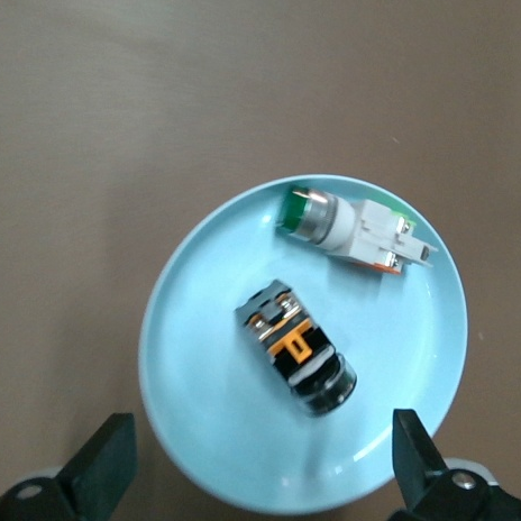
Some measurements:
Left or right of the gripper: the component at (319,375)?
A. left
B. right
B. right
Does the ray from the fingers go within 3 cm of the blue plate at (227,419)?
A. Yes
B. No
B. No
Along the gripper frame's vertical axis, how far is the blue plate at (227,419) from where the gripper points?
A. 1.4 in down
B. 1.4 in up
A. 1.4 in down
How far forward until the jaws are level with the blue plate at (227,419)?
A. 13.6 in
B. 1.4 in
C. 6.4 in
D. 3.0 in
D. 3.0 in
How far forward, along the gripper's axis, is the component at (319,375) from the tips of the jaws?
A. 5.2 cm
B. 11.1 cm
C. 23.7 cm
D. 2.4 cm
A. 5.2 cm
